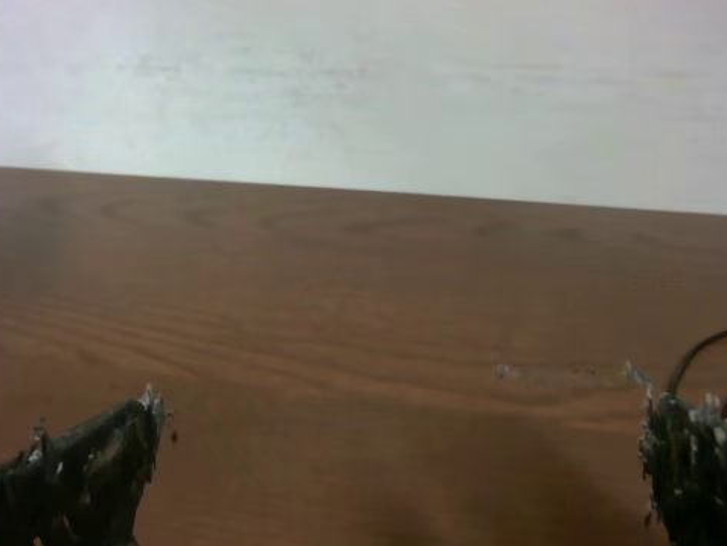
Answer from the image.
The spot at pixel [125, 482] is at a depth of 3.4 inches.
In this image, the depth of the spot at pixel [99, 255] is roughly 20.0 inches.
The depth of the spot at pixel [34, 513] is 2.6 inches.
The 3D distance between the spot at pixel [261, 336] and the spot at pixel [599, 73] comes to 17.1 inches.
